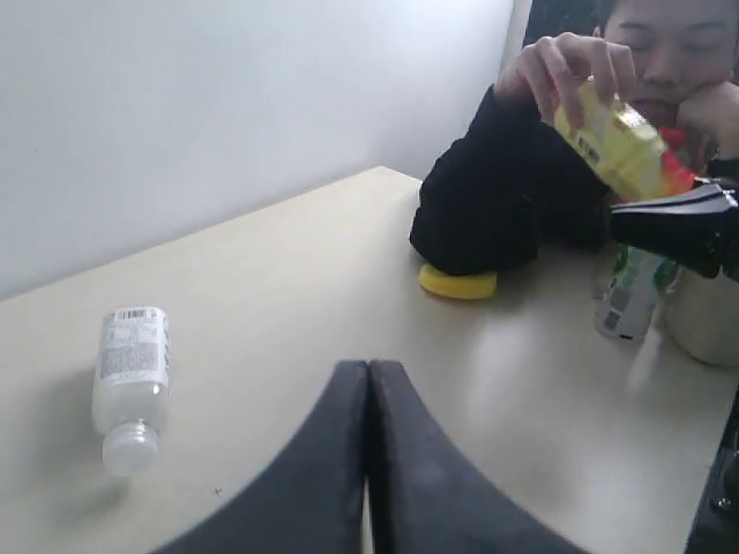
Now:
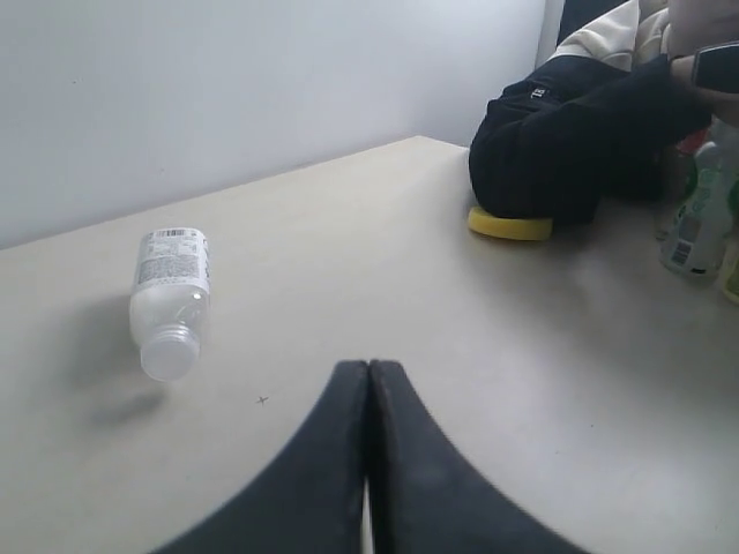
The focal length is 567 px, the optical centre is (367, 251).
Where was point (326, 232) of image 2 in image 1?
[285, 289]
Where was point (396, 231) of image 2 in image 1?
[353, 286]
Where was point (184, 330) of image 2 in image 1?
[143, 430]
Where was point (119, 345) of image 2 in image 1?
[83, 430]
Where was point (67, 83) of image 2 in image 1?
[29, 153]
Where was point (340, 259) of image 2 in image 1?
[297, 321]
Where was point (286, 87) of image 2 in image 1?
[250, 134]
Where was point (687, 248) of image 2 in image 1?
[617, 317]
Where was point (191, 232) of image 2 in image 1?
[151, 312]
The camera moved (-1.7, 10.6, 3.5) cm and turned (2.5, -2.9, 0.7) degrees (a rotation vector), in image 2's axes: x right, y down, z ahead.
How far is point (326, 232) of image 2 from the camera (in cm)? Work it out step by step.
Match in image 1: (285, 289)
Lens distortion: small
Without the rotation = (285, 289) rotated by (-2.5, 2.9, -0.7) degrees = (314, 314)
Parallax in y = 314 - 232 = 82 px
Pixels from centre = 314 - 251 = 63 px
Depth = (focal length * move down - pixels from centre * move ahead) / parallax = (567 * 10.6 - 63 * 3.5) / 82 = (6010.2 - 220.5) / 82 = 5789.7 / 82 = 70.6 cm
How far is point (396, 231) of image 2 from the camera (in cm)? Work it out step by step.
Match in image 1: (353, 286)
Lens distortion: small
Without the rotation = (353, 286) rotated by (-2.5, 2.9, -0.7) degrees = (382, 311)
Parallax in y = 311 - 231 = 80 px
Pixels from centre = 311 - 251 = 60 px
Depth = (focal length * move down - pixels from centre * move ahead) / parallax = (567 * 10.6 - 60 * 3.5) / 80 = (6010.2 - 210) / 80 = 5800.2 / 80 = 72.5 cm
